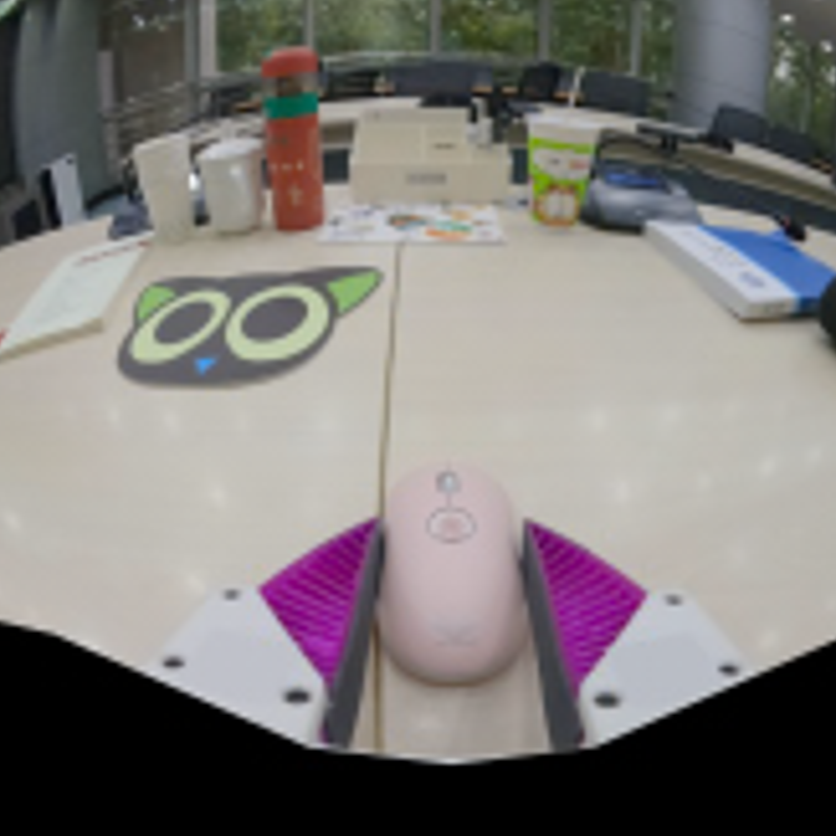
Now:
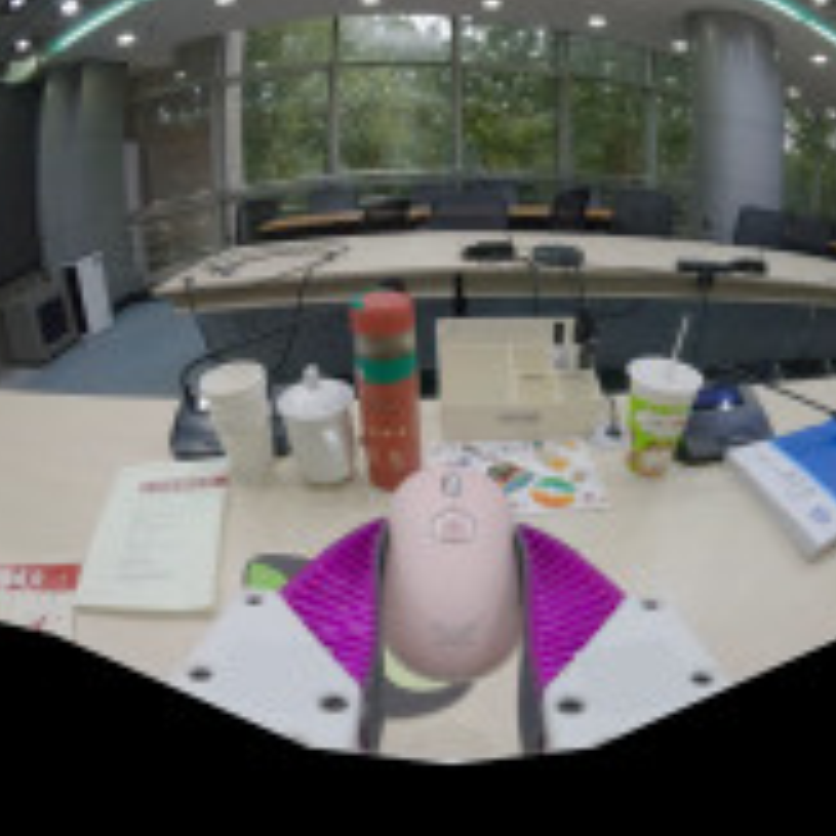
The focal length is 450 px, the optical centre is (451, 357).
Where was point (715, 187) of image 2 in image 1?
[695, 86]
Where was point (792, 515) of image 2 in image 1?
[718, 273]
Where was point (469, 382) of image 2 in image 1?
[380, 149]
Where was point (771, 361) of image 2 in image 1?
hidden
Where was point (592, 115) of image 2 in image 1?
[579, 17]
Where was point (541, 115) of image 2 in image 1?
[526, 13]
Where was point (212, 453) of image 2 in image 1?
[142, 229]
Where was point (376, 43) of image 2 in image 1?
out of view
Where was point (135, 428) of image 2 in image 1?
[83, 236]
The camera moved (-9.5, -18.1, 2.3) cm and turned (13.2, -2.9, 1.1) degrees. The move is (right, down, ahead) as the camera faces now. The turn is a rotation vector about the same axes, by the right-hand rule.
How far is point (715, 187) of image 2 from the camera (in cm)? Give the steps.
Match in image 1: (695, 86)
Lens distortion: too large to triangulate
Depth ≈ 341.4 cm
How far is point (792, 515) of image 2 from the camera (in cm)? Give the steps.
Match in image 1: (718, 273)
Lens distortion: too large to triangulate
Depth ≈ 37.1 cm
